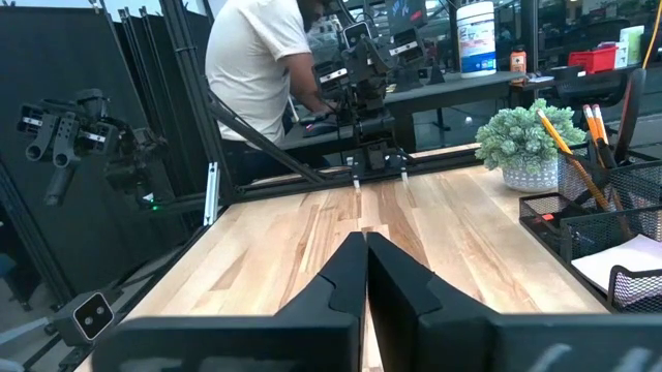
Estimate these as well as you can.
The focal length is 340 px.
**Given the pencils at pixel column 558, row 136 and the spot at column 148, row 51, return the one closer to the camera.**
the pencils at pixel column 558, row 136

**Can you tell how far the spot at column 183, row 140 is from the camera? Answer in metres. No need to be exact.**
2.68 metres

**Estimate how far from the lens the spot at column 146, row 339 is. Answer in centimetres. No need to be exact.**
4 centimetres

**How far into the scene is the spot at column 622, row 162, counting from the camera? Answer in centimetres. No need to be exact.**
36 centimetres

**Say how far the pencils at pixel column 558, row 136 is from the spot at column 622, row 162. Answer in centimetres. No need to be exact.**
10 centimetres

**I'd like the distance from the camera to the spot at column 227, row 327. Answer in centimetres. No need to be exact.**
3 centimetres

